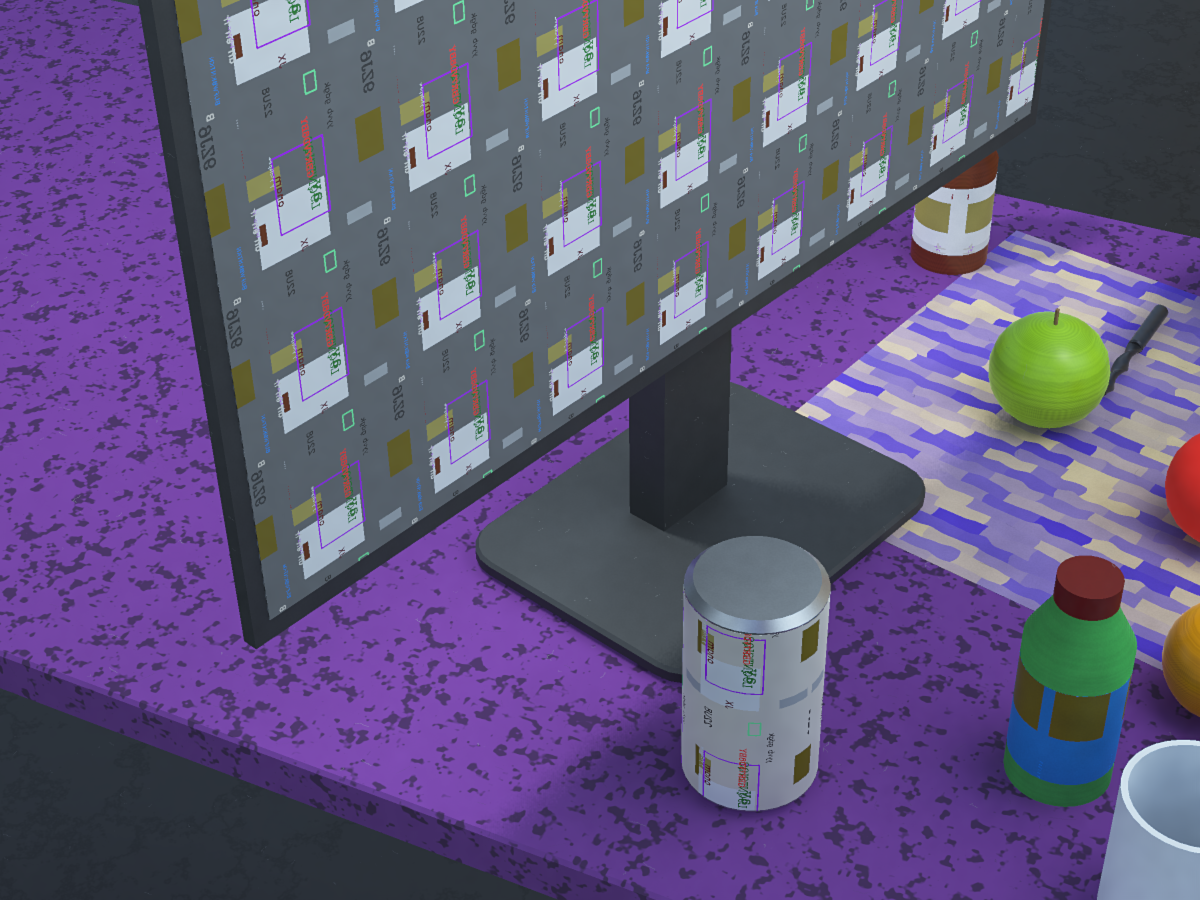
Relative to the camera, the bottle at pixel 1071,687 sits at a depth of 91.2 cm.
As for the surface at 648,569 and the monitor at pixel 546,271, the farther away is the surface at 648,569.
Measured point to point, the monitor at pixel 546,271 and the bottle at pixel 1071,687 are 30.3 cm apart.
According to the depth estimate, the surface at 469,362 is 89.9 cm from the camera.
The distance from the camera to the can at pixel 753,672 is 89.8 cm.
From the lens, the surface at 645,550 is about 109.7 cm away.
